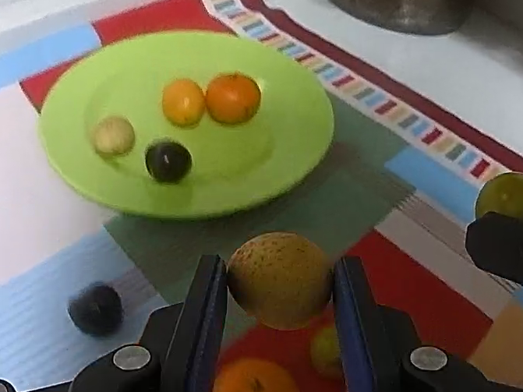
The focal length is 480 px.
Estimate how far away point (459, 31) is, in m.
0.558
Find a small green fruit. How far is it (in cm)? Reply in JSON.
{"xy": [324, 351], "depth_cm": 21.5}
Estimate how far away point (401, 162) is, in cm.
35.8
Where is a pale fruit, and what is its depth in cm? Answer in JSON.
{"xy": [114, 135], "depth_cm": 31.2}
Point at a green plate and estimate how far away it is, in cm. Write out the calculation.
Location: (278, 156)
Opposite edges: (37, 125), (334, 125)
Size in the image = 334 - 37 = 297 px
True size ≈ 21.9 cm
Distance = focal length * true size / size in the image = 480 * 21.9 / 297 = 35.4 cm
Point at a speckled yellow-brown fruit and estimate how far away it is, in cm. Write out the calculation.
Location: (279, 279)
Opposite edges: (280, 231), (280, 330)
Size in the image = 330 - 231 = 99 px
True size ≈ 2.6 cm
Distance = focal length * true size / size in the image = 480 * 2.6 / 99 = 12.6 cm
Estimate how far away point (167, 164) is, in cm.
29.5
